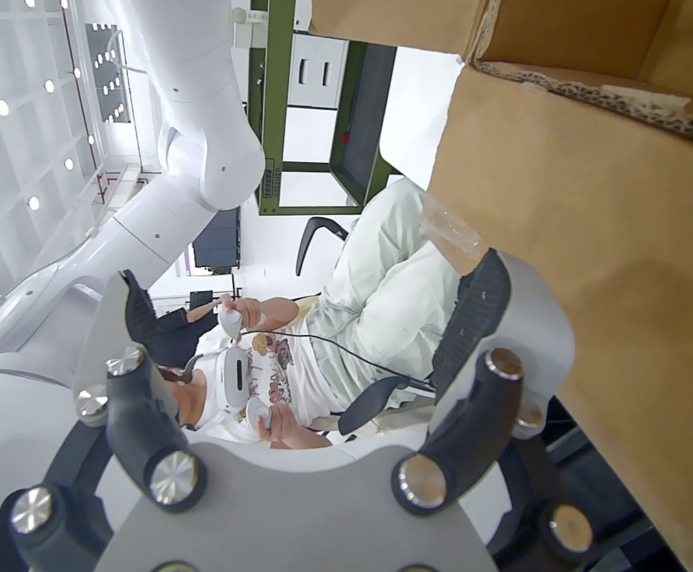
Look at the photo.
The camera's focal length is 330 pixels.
**Using depth, how far is pixel (132, 163) from the green-framed rack located at (268, 76)? [meters]**
7.042 metres

**Tell me the distance between pixel (377, 288) and pixel (386, 247). [meters]**
0.106 metres

**Okay, pixel (132, 163) versus the green-framed rack located at (268, 76): which one's closer to the camera?**
the green-framed rack located at (268, 76)

**Which is the closer of the two, pixel (495, 237) or pixel (386, 247)?**
pixel (495, 237)

**Could you tell me how far apart pixel (468, 312) and pixel (611, 302) really are? [meters]**
0.087 metres

**Which is closer: pixel (468, 312), pixel (377, 288)?**
pixel (468, 312)

**Could you estimate how far pixel (108, 315) is from the camera? [meters]**
0.090 metres

**Measure the straight-line distance from pixel (108, 315) to pixel (495, 237). [meters]**
0.188 metres

